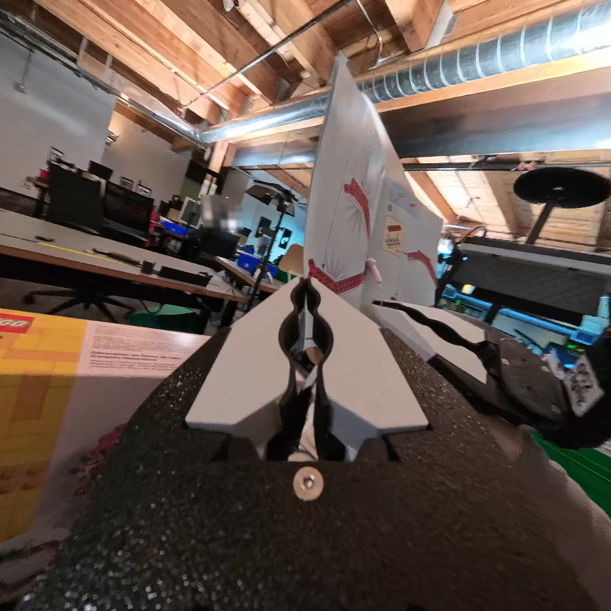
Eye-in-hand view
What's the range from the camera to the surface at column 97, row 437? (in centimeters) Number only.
12.9
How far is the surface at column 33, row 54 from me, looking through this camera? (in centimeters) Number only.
442.5
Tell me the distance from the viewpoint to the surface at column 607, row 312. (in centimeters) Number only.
43.5
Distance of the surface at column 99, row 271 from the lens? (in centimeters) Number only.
108.5
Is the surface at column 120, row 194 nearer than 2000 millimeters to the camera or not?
No
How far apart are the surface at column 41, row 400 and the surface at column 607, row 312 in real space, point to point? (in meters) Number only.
0.705
